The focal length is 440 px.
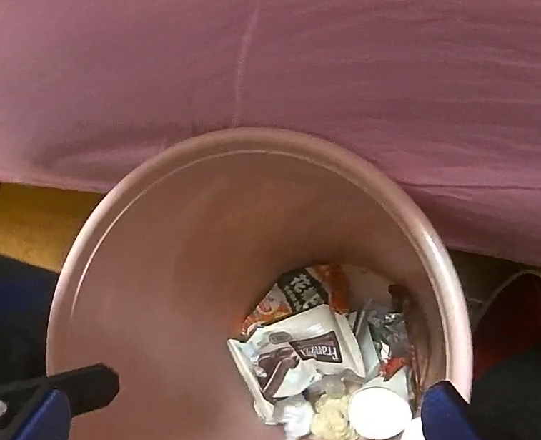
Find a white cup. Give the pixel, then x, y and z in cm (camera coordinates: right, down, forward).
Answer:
[378, 413], at (7.5, 12.9, 27.1)

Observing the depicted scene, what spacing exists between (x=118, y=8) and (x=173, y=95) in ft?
0.169

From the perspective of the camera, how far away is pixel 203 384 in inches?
11.65

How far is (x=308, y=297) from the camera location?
1.026 feet

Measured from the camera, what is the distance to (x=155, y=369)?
0.272 metres

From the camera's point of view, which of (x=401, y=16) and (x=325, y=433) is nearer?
(x=401, y=16)

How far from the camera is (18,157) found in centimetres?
31.6

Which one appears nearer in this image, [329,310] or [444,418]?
[444,418]

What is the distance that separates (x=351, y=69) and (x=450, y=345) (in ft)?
0.325

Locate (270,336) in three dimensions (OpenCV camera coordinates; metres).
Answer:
(0.000, 0.083, 0.307)

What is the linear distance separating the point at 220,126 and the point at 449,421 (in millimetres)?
144

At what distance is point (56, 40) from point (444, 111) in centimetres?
14.2

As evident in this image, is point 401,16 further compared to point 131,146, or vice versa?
point 131,146

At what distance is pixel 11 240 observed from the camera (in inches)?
31.08

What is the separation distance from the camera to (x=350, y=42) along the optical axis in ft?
0.379

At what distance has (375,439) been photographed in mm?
267

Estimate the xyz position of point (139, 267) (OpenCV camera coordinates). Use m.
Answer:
(-0.079, 0.028, 0.257)

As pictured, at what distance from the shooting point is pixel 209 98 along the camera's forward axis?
16.7 centimetres
